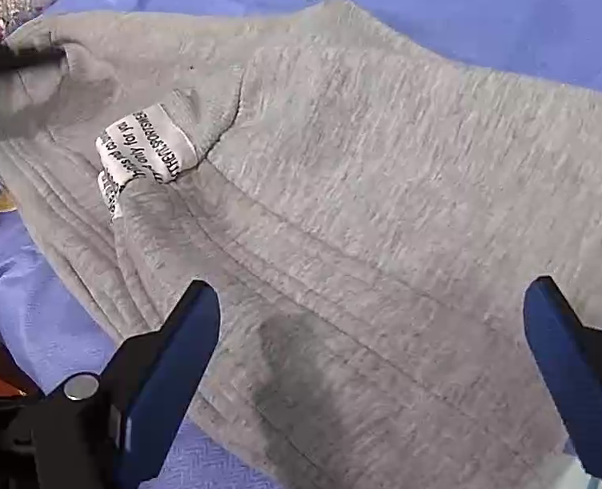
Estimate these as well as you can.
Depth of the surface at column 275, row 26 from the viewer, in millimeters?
Around 303 mm
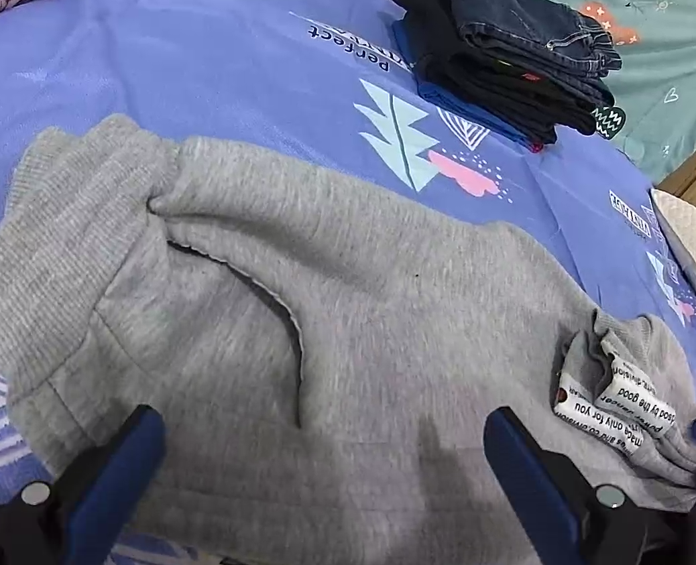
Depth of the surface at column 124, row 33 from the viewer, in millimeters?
Around 276 mm
